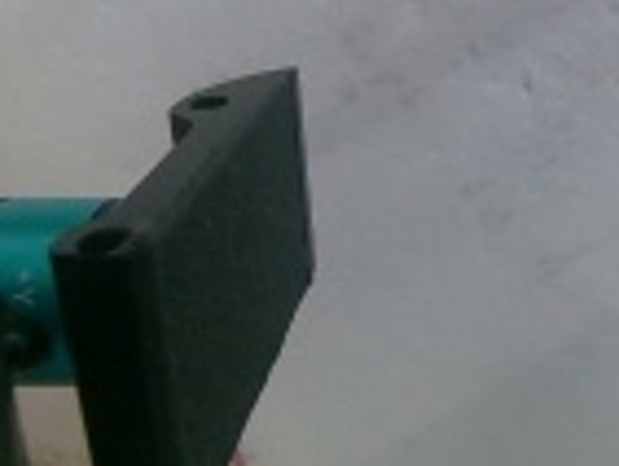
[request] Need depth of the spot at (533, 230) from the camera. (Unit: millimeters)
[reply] Maybe 220 mm.
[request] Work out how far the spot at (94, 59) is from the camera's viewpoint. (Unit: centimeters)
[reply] About 22.9 cm.
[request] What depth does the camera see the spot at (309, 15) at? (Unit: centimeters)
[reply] Around 21.5 cm.
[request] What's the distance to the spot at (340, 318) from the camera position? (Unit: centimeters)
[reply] I'd say 23.8 cm.
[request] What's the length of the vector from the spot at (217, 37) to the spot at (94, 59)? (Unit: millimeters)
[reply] I get 29 mm.
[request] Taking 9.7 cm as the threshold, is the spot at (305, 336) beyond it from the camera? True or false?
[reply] True
